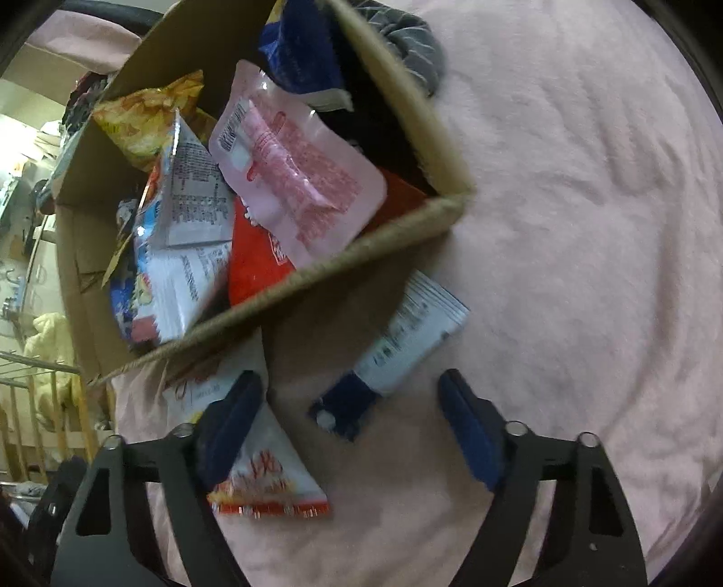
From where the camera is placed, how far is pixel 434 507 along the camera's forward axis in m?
0.10

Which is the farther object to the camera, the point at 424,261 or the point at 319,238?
the point at 424,261

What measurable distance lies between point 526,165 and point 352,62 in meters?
0.11

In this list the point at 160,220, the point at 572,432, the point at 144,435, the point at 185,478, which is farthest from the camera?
the point at 144,435

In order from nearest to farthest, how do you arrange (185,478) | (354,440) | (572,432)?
(185,478) → (572,432) → (354,440)

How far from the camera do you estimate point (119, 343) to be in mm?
187

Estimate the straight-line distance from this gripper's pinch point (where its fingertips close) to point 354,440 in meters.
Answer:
0.04

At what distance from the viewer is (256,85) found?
0.310 ft

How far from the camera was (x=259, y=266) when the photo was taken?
0.13m

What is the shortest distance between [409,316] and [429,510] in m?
0.10

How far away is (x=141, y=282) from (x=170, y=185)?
76mm

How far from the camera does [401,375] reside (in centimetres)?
11.3

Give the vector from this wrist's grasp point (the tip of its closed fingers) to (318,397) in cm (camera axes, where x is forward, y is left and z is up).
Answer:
(1.3, 1.8, -1.5)

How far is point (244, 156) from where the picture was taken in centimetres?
11.5

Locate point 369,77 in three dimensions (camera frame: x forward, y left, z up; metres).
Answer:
(0.068, -0.006, 0.072)

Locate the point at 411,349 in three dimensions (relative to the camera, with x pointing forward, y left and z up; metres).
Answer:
(0.112, -0.025, -0.020)

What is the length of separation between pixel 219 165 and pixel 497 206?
0.15 metres

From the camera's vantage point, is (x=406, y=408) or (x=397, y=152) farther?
(x=406, y=408)

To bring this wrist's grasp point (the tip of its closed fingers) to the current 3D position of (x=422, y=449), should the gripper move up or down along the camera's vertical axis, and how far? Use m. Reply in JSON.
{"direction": "down", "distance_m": 0.034}

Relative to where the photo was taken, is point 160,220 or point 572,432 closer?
point 572,432

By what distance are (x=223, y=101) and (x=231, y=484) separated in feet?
0.89

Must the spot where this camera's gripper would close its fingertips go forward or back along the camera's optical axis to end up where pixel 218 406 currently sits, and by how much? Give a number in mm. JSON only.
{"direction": "back", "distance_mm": 43}

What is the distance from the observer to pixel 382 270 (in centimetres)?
14.1

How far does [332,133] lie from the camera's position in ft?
0.28

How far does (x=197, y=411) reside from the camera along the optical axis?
12.9 centimetres

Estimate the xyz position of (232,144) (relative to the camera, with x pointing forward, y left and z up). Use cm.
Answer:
(11.6, 6.0, 8.0)

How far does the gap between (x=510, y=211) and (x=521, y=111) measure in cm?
7.5
